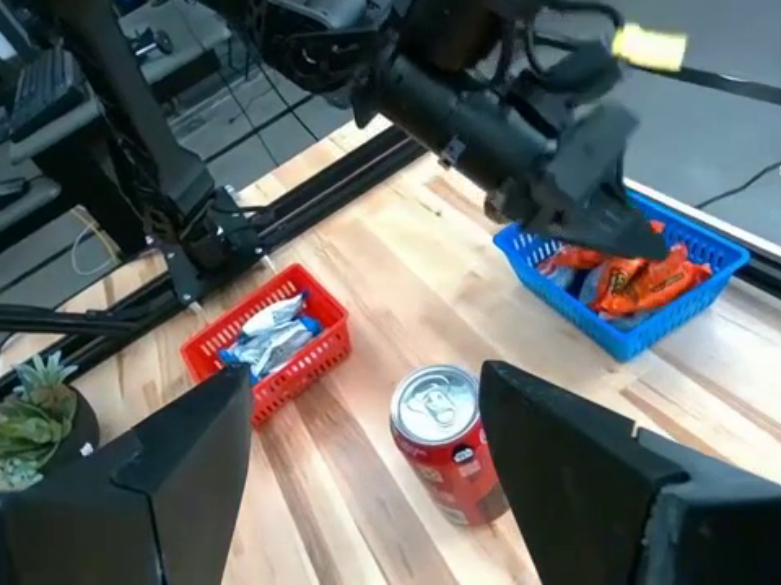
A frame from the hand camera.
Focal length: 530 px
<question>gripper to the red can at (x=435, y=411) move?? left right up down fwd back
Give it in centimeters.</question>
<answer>Move the gripper 5.4 cm to the right, 11.9 cm down and 17.1 cm forward.</answer>
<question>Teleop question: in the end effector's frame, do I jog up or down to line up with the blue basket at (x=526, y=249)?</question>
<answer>For pointing at the blue basket at (x=526, y=249), the required vertical shift in the tool frame is down.</answer>
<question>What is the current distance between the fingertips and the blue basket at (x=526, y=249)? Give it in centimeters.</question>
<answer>About 41.6 cm.</answer>
